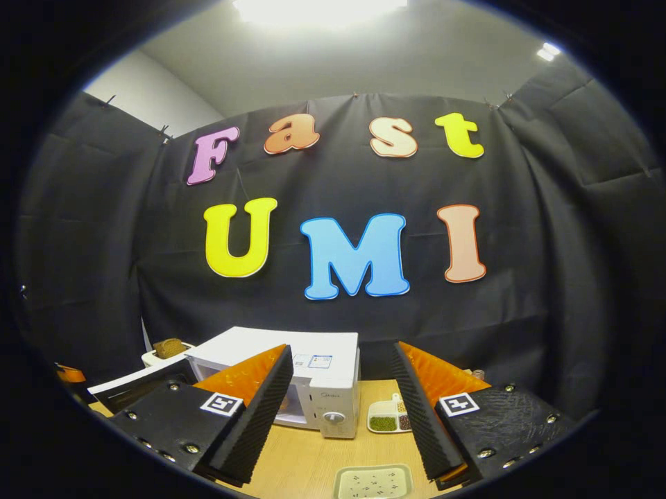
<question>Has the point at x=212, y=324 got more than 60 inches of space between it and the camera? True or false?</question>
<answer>false</answer>
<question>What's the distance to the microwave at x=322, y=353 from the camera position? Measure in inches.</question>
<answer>18.0</answer>
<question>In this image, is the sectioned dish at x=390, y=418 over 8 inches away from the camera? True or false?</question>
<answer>true</answer>
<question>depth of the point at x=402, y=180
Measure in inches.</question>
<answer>27.1</answer>
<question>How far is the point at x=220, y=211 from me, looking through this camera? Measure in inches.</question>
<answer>29.1</answer>
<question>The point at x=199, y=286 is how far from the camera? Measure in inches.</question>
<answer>28.2</answer>
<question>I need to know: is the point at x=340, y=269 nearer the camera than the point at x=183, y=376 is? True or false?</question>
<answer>false</answer>
